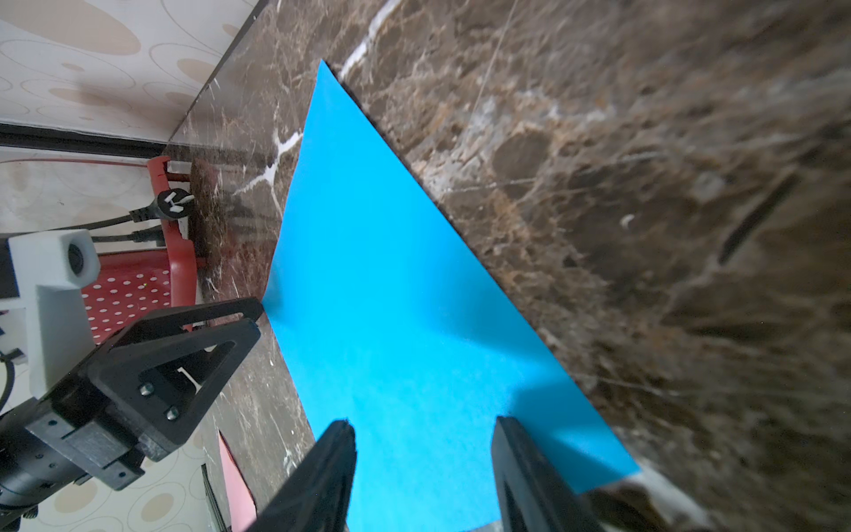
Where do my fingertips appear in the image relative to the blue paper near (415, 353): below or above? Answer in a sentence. The fingertips appear below the blue paper near (415, 353) in the image.
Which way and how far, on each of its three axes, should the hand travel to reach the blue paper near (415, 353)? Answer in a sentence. Seen from the gripper's frame, the fingertips reach the blue paper near (415, 353) by moving 0 cm left, 0 cm up and 3 cm forward.
